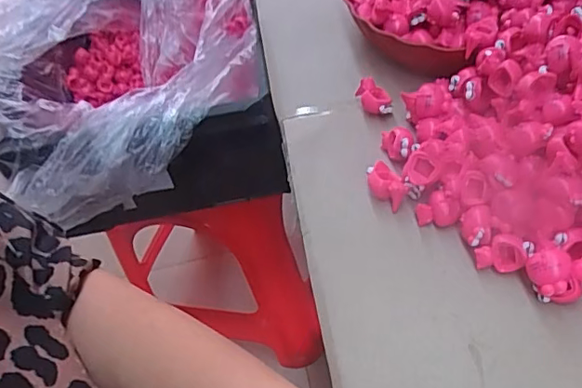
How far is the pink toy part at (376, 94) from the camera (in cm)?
44.9
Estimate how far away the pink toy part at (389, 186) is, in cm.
38.6
